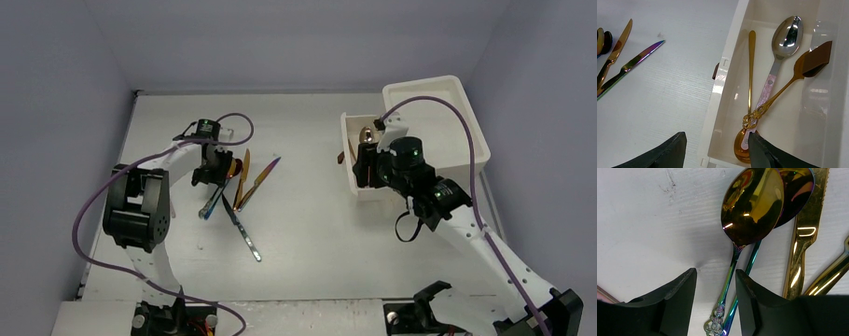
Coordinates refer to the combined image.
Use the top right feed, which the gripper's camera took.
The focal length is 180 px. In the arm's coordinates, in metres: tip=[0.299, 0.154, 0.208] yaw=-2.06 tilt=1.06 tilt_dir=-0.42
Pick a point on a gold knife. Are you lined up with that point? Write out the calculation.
Gold knife: pixel (613, 55)
Going straight down, the gripper lands at: (727, 141)
Gap right in the picture ≈ -0.269 m
Gap up in the picture ≈ 0.201 m
Picture right, in the arm's axes = (cos(yaw), sin(yaw)) = (cos(-2.06), sin(-2.06)) = (-0.470, -0.883)
Picture up, in the arm's axes = (-sin(yaw), cos(yaw)) = (0.883, -0.470)
Move = gap right · picture right + gap up · picture up = -0.269 · (-0.470, -0.883) + 0.201 · (0.883, -0.470) = (0.304, 0.143) m
Goal = tip + move = (0.299, 0.154) + (0.304, 0.143) = (0.603, 0.297) m
Length of the move = √(0.304² + 0.143²) = 0.336 m
Lined up (within 0.02 m)? 0.336 ≥ 0.02, so no
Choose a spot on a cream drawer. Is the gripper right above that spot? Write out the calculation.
Cream drawer: pixel (724, 83)
Going straight down, the gripper lands at: (727, 141)
Gap right in the picture ≈ 0.002 m
Gap up in the picture ≈ 0.068 m
Picture right, in the arm's axes = (cos(yaw), sin(yaw)) = (cos(-2.06), sin(-2.06)) = (-0.470, -0.883)
Picture up, in the arm's axes = (-sin(yaw), cos(yaw)) = (0.883, -0.470)
Move = gap right · picture right + gap up · picture up = 0.002 · (-0.470, -0.883) + 0.068 · (0.883, -0.470) = (0.059, -0.034) m
Goal = tip + move = (0.299, 0.154) + (0.059, -0.034) = (0.358, 0.120) m
Length of the move = √(0.059² + (-0.034)²) = 0.068 m
Lined up (within 0.02 m)? 0.068 ≥ 0.02, so no
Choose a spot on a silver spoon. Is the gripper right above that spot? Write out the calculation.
Silver spoon: pixel (786, 37)
Going straight down, the gripper lands at: (727, 141)
Gap right in the picture ≈ 0.090 m
Gap up in the picture ≈ 0.149 m
Picture right, in the arm's axes = (cos(yaw), sin(yaw)) = (cos(-2.06), sin(-2.06)) = (-0.470, -0.883)
Picture up, in the arm's axes = (-sin(yaw), cos(yaw)) = (0.883, -0.470)
Move = gap right · picture right + gap up · picture up = 0.090 · (-0.470, -0.883) + 0.149 · (0.883, -0.470) = (0.089, -0.149) m
Goal = tip + move = (0.299, 0.154) + (0.089, -0.149) = (0.388, 0.005) m
Length of the move = √(0.089² + (-0.149)²) = 0.174 m
Lined up (within 0.02 m)? 0.174 ≥ 0.02, so no
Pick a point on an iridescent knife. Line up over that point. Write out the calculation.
Iridescent knife: pixel (634, 65)
Going straight down, the gripper lands at: (727, 141)
Gap right in the picture ≈ -0.214 m
Gap up in the picture ≈ 0.175 m
Picture right, in the arm's axes = (cos(yaw), sin(yaw)) = (cos(-2.06), sin(-2.06)) = (-0.470, -0.883)
Picture up, in the arm's axes = (-sin(yaw), cos(yaw)) = (0.883, -0.470)
Move = gap right · picture right + gap up · picture up = -0.214 · (-0.470, -0.883) + 0.175 · (0.883, -0.470) = (0.255, 0.107) m
Goal = tip + move = (0.299, 0.154) + (0.255, 0.107) = (0.554, 0.261) m
Length of the move = √(0.255² + 0.107²) = 0.277 m
Lined up already (within 0.02 m)? 0.277 ≥ 0.02, so no
